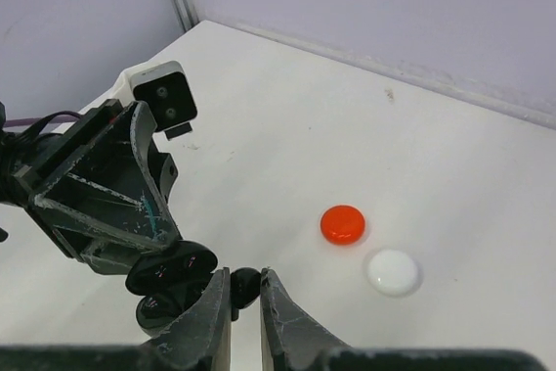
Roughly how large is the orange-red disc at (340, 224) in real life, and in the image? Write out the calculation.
Real span ≈ 4.8 cm
Edges: (320, 224), (364, 224)
Span in pixels = 364 − 320 = 44 px
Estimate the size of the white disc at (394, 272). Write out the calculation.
Real span ≈ 5.0 cm
Edges: (366, 272), (418, 272)
Span in pixels = 418 − 366 = 52 px
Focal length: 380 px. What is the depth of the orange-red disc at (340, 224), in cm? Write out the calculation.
Distance from the camera = focal length × real span / span in pixels = 380 × 4.8 / 44 = 41.5 cm
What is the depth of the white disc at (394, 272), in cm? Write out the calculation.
Distance from the camera = focal length × real span / span in pixels = 380 × 5.0 / 52 = 36.5 cm
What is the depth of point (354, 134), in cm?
51.5
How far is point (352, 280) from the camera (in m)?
0.401
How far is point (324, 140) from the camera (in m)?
0.520
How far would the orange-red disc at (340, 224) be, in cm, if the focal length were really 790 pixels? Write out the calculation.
Distance from the camera = focal length × real span / span in pixels = 790 × 4.8 / 44 = 86.2 cm
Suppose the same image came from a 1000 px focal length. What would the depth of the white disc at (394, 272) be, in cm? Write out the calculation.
Distance from the camera = focal length × real span / span in pixels = 1000 × 5.0 / 52 = 96.2 cm
